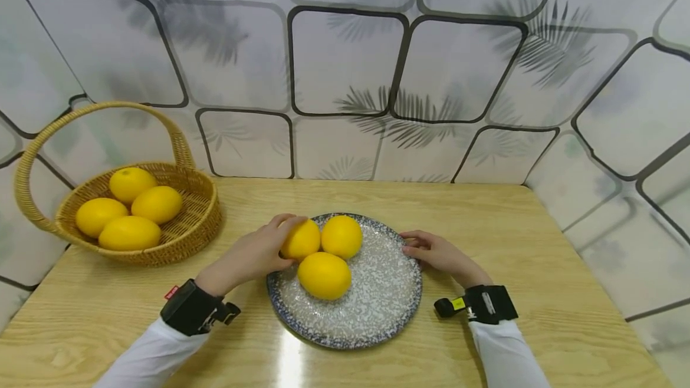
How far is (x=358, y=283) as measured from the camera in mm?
505

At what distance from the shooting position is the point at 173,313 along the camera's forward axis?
0.323 metres

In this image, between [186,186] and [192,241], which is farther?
[186,186]

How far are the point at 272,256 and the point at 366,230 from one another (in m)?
0.221

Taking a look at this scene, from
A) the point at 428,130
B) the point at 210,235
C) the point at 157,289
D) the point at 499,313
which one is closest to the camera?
the point at 499,313

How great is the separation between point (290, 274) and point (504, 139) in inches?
21.14

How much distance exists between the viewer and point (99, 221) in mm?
453

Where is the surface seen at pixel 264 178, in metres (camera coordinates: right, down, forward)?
(-0.200, -0.044, 0.692)

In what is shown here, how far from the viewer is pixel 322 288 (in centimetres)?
44.7

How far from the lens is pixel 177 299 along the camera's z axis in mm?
339

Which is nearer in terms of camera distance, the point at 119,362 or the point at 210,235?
the point at 119,362

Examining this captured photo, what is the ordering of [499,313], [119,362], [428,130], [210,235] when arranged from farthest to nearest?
[428,130] > [210,235] > [499,313] > [119,362]

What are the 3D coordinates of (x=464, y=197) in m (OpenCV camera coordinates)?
(0.286, 0.010, 0.692)

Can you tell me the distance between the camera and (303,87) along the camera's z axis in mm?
519

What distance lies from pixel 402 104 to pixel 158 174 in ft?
1.771

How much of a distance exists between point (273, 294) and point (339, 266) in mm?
123

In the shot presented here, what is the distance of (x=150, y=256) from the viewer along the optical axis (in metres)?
0.453

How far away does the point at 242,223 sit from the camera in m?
0.585

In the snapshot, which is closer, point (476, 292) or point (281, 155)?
point (476, 292)

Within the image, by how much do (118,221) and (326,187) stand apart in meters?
0.402

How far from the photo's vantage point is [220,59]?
480 mm

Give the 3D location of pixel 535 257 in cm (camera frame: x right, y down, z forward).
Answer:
(38.2, 14.2, 58.4)

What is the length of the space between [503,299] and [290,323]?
319 millimetres
